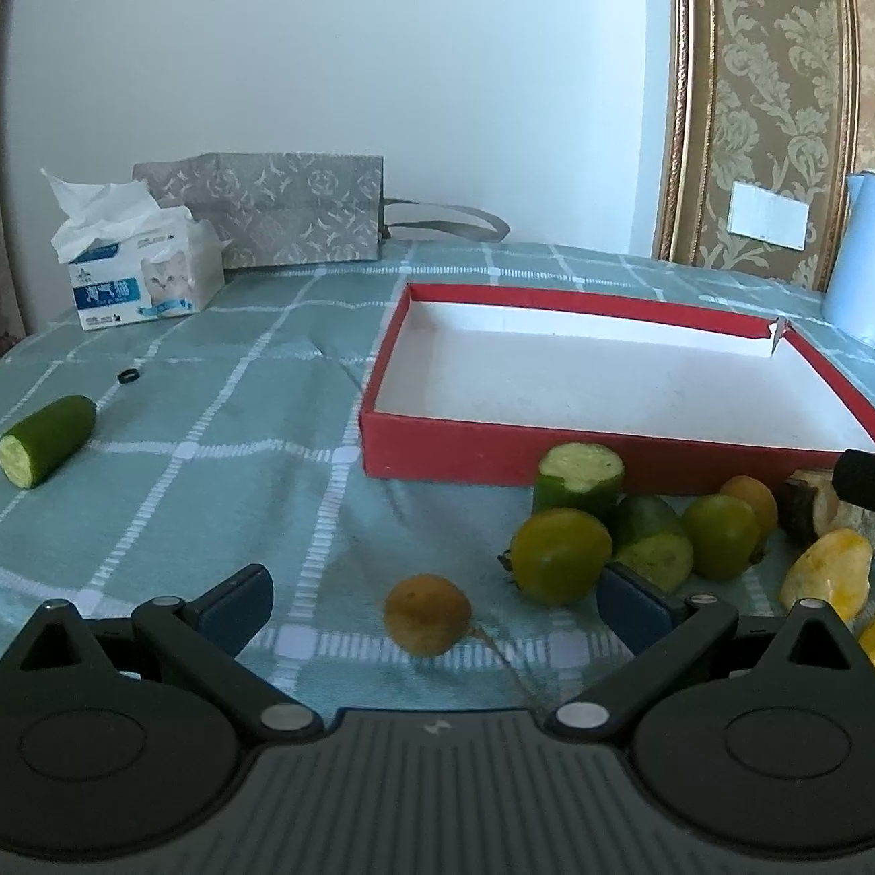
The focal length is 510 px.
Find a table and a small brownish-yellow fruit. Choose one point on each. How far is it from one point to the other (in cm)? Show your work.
Table: pixel (171, 485), depth: about 21.7 cm
Small brownish-yellow fruit: pixel (428, 613), depth: about 14.4 cm
Difference across the image: about 12.8 cm
Depth difference = 21.7 - 14.4 = 7.3 cm
Total distance = sqrt(difference across the image^2 + depth difference^2) = sqrt(12.8^2 + 7.3^2) = 14.7 cm
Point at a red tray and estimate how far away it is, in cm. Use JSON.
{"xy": [464, 451], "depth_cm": 21.1}
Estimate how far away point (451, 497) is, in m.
0.217
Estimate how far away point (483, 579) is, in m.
0.179
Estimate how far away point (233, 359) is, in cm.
32.2
